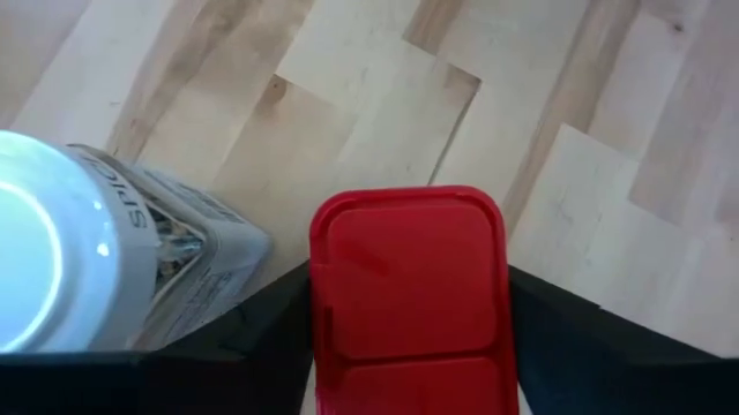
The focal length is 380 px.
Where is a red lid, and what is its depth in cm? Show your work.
Position in the image: (413, 336)
Edges: (313, 308), (508, 299)
Span in pixels = sqrt((508 - 313)^2 + (308 - 299)^2) = 195 px
True span: about 4.6 cm
Distance = focal length * true span / span in pixels = 380 * 4.6 / 195 = 9.0 cm
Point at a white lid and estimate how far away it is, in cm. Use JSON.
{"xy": [75, 287], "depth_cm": 5.6}
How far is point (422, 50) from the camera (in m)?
0.18
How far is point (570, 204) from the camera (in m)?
0.18
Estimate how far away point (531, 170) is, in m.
0.18
